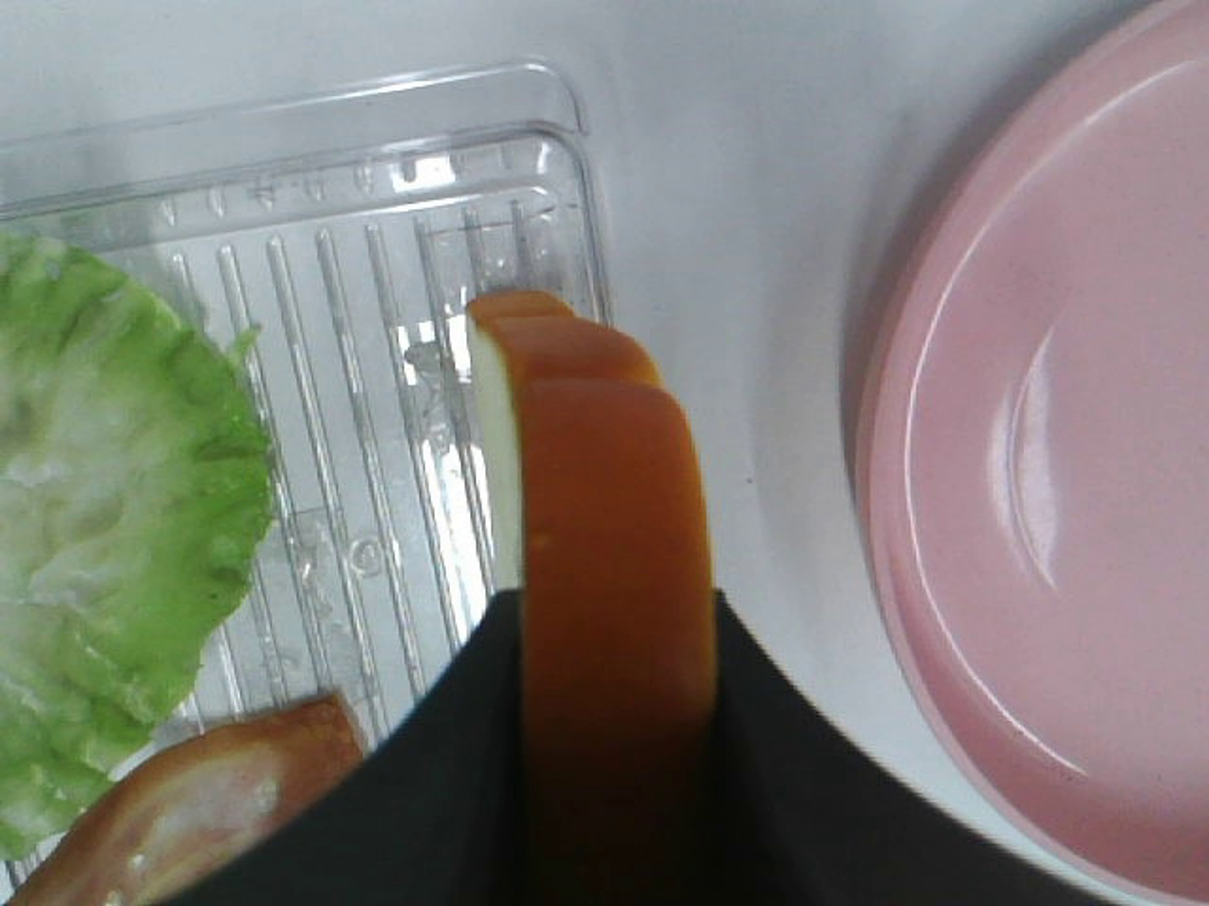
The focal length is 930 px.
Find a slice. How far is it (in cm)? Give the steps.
Location: (618, 669)
Edges: (524, 604), (710, 585)
Apparent size = √((710 − 524)² + (604 − 585)²) = 187 px
True size ≈ 1.8 cm
Distance from the camera = focal length × true size / apparent size = 930 × 1.8 / 187 = 9.0 cm
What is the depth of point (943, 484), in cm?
21.5
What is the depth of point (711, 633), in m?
0.090
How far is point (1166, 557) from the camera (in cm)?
22.5
